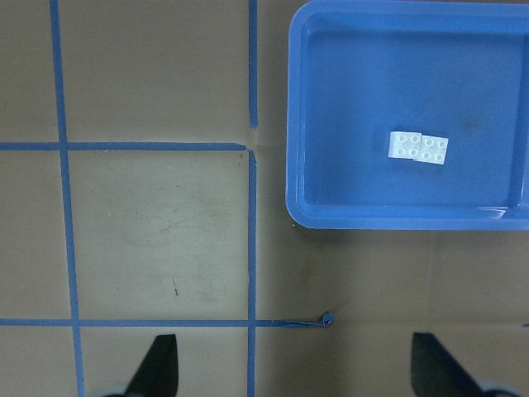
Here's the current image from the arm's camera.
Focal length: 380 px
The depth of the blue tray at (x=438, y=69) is 48cm.
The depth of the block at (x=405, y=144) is 47cm.
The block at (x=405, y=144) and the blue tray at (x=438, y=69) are 10cm apart.
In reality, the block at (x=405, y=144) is 4cm wide.
